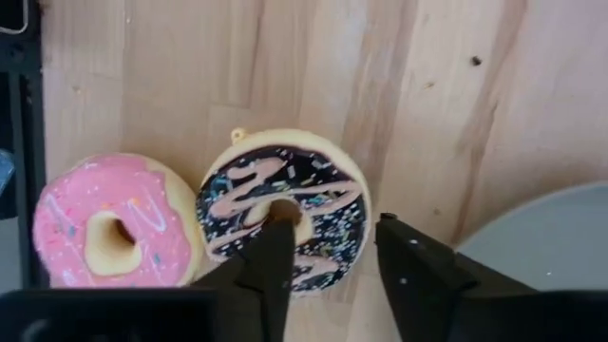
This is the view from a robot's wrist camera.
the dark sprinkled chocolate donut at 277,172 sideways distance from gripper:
left by 2.3 centimeters
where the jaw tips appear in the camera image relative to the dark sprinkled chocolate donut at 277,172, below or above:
below
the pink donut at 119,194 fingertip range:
10.3 centimeters
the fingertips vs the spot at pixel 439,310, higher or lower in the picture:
higher
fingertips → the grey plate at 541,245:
12.0 centimeters
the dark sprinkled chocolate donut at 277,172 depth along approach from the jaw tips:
2.7 centimeters
